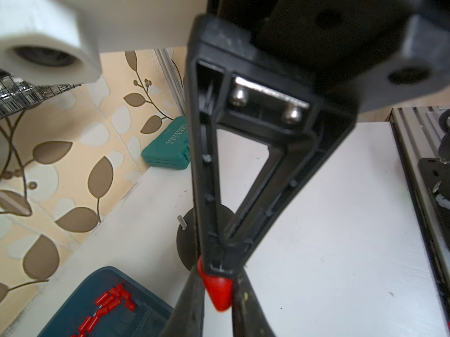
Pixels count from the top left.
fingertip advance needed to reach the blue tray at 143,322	11.4 cm
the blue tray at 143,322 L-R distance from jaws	left 13.1 cm
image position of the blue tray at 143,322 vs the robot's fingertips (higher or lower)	lower
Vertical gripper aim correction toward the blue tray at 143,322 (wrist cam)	down
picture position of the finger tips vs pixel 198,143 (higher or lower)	lower
